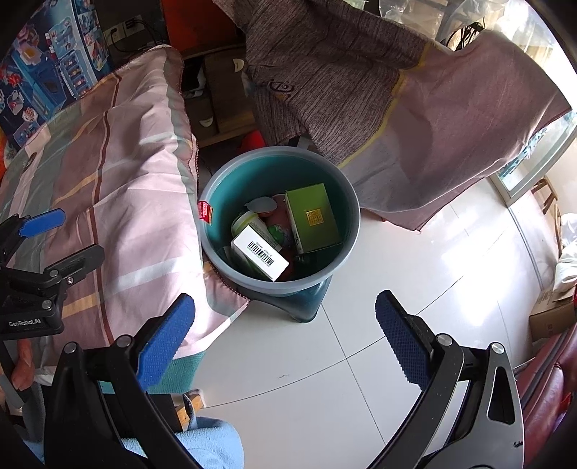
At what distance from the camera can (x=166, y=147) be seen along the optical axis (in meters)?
0.252

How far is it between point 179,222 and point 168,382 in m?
0.173

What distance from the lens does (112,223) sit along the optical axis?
20.8 cm

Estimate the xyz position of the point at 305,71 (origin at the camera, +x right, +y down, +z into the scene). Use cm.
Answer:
(4.3, -33.4, 37.2)

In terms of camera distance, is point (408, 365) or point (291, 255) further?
point (291, 255)

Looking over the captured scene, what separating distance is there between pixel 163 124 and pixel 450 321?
3.495 ft

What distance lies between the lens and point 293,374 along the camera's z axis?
1.901 ft

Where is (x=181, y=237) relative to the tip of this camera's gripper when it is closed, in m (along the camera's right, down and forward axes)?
(-0.114, -0.031, 0.094)

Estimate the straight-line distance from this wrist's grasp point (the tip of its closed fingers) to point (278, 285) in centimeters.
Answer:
13.9

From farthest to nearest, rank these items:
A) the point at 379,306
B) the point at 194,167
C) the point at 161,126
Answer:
the point at 194,167
the point at 161,126
the point at 379,306

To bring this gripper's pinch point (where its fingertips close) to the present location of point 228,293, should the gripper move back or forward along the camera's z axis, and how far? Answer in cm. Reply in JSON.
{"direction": "forward", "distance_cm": 13.2}

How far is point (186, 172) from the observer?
0.278 metres

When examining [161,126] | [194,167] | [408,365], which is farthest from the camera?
[194,167]

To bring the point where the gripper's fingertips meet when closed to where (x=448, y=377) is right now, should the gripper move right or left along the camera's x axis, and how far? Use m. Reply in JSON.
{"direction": "right", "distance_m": 0.050}

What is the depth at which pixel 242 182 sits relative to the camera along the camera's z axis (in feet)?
1.281

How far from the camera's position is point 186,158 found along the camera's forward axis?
30.4 centimetres

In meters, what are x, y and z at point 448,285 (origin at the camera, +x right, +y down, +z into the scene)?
(0.669, 0.217, 0.712)

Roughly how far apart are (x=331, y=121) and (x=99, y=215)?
392mm

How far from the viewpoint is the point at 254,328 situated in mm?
636

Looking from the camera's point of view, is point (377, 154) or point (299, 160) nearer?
point (299, 160)

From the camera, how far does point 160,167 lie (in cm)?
24.0

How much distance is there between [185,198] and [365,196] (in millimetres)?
401

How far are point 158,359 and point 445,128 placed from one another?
57.9cm

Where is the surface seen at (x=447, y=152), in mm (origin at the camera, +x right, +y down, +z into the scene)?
(358, -177, 369)

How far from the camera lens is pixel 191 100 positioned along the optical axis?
22.81 inches

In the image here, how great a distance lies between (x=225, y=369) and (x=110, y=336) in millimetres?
516
